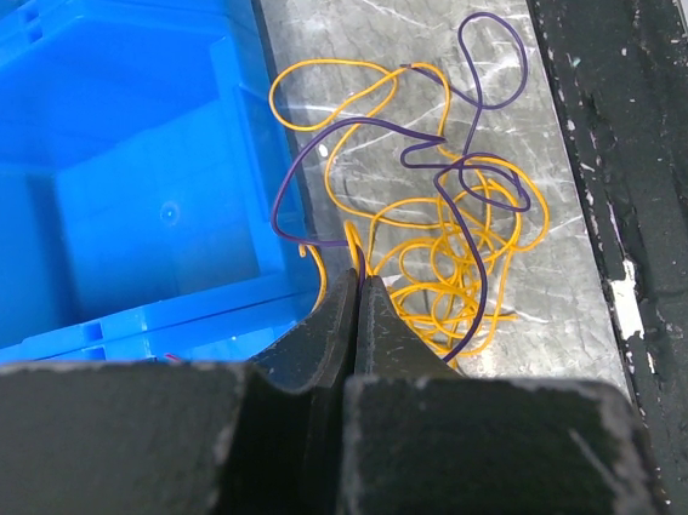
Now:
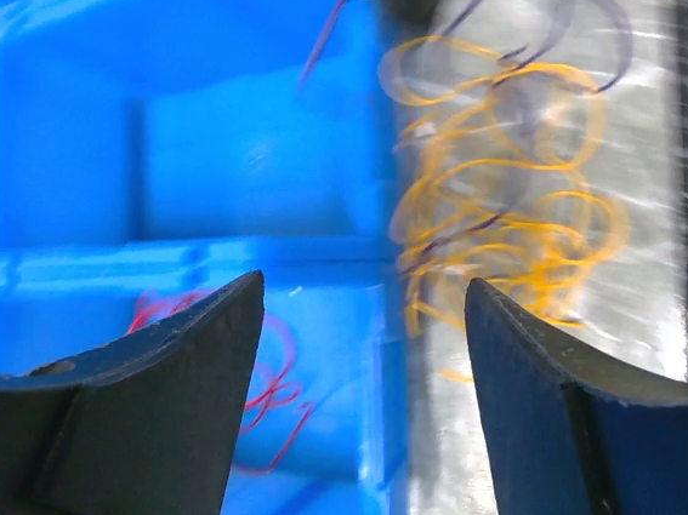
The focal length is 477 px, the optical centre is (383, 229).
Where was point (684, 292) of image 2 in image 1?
[600, 261]
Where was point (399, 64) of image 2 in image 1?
[283, 91]
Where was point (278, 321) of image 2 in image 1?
hidden
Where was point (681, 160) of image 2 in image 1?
[562, 132]
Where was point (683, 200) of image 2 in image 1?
[573, 171]
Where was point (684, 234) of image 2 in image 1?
[581, 203]
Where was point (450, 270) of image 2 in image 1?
hidden
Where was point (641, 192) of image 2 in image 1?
[538, 171]
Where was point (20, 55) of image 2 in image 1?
out of view
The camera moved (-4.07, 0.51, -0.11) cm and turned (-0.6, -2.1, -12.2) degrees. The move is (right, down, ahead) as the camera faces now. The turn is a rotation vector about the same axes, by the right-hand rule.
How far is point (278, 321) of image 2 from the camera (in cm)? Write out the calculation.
Same point in image 1: hidden, so can't triangulate
Estimated depth ≈ 32.3 cm
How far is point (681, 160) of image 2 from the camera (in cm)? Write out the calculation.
Same point in image 1: (562, 132)
Lens distortion: small
Corrected for the turn = (562, 132) rotated by (0.6, 2.1, 12.2) degrees = (600, 168)
Parallax in x = 600 - 681 = -81 px
Pixels from centre = 600 - 383 = 217 px
Depth = (focal length × move right - pixels from centre × move ahead) / parallax = (477 × (-4.07) - 217 × (-0.11)) / (-81) = (-1941.39 - (-23.87)) / (-81) = -1917.52 / (-81) = 23.7 cm
